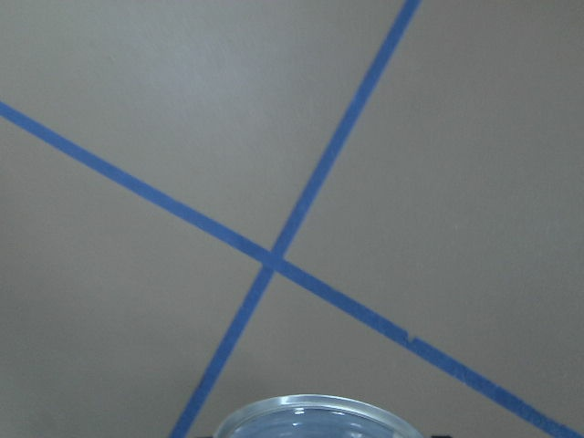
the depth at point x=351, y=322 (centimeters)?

32.0 centimeters

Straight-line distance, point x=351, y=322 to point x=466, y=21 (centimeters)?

27.0 centimeters

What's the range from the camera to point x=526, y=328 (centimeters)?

30.6 centimeters

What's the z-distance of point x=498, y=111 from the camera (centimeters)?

34.1 centimeters

